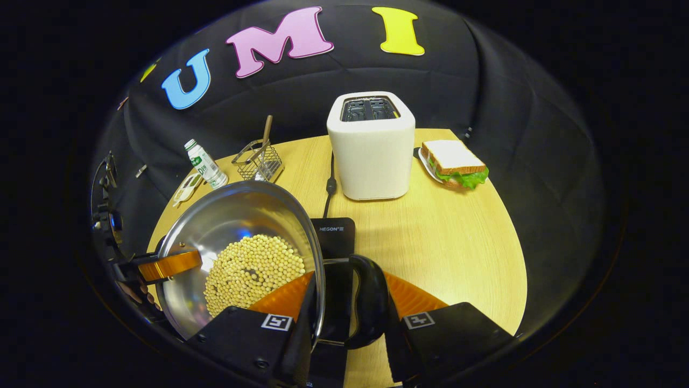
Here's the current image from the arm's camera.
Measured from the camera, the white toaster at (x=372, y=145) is 21.5 centimeters away.
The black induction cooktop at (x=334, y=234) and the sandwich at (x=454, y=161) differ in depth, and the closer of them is the black induction cooktop.
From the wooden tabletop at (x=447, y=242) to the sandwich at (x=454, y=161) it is 16.8 centimeters.
